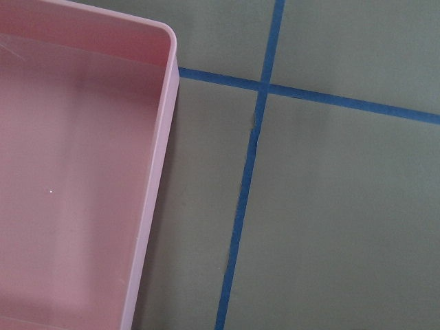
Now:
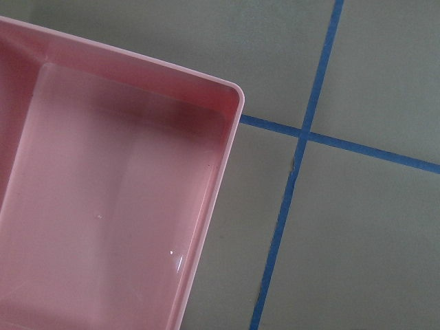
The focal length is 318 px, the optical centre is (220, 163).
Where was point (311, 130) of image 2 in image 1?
[270, 82]
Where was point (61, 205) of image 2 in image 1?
[8, 182]
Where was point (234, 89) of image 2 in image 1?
[163, 29]
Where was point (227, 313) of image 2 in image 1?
[196, 283]
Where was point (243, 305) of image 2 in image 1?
[211, 274]
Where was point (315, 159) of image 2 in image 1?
[277, 113]
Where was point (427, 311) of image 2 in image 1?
[407, 266]
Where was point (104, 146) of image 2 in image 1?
[47, 116]
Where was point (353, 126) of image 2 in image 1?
[316, 75]
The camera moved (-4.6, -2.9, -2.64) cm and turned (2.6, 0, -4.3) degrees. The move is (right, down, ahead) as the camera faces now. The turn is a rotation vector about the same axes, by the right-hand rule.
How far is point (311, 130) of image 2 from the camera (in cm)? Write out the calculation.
Same point in image 1: (270, 82)
Lens distortion: small
With the camera's turn undone = (270, 82) rotated by (-2.6, 0, 4.3) degrees = (275, 101)
Parallax in x = 275 - 311 = -36 px
Pixels from centre = 275 - 220 = 55 px
Depth = (focal length * move right - pixels from centre * move ahead) / parallax = (318 * (-4.6) - 55 * (-2.64)) / (-36) = (-1462.8 - (-145.2)) / (-36) = -1317.6 / (-36) = 36.6 cm
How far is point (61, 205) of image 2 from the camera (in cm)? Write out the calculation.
Same point in image 1: (8, 182)
Lens distortion: small
With the camera's turn undone = (8, 182) rotated by (-2.6, 0, 4.3) degrees = (6, 180)
Parallax in x = 6 - 61 = -55 px
Pixels from centre = 6 - 220 = -214 px
Depth = (focal length * move right - pixels from centre * move ahead) / parallax = (318 * (-4.6) - (-214) * (-2.64)) / (-55) = (-1462.8 - 564.96) / (-55) = -2027.76 / (-55) = 36.9 cm
